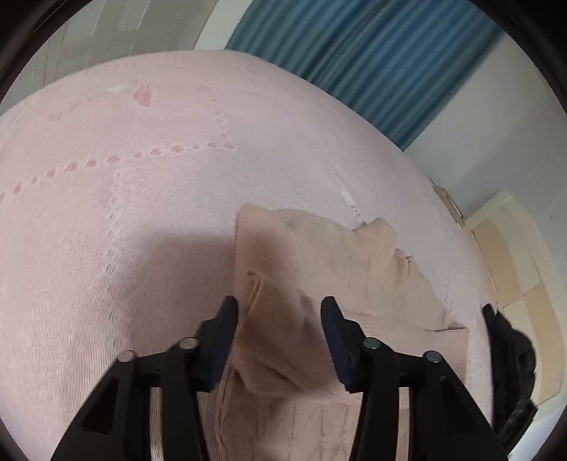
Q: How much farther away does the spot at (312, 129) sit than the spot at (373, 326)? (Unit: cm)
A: By about 26.0 cm.
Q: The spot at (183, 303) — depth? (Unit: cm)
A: 13.0 cm from the camera.
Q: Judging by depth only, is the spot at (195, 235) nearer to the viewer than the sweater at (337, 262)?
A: Yes.
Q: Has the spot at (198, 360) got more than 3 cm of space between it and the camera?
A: Yes.
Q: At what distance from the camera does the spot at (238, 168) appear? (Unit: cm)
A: It's about 23.3 cm away.
